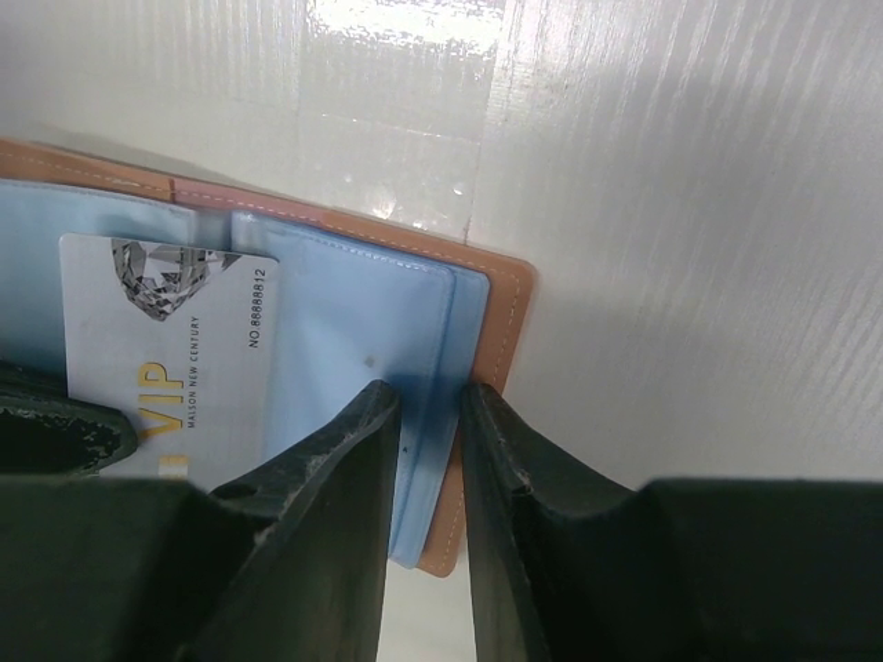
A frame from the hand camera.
What sign is the brown card holder at column 22, row 162's horizontal offset from centre if leftward counts as positive, positive or negative?
positive

Would shifting the gripper slightly leftward, as seen by the camera, bring it nearer to the silver VIP card at column 170, row 324?
yes

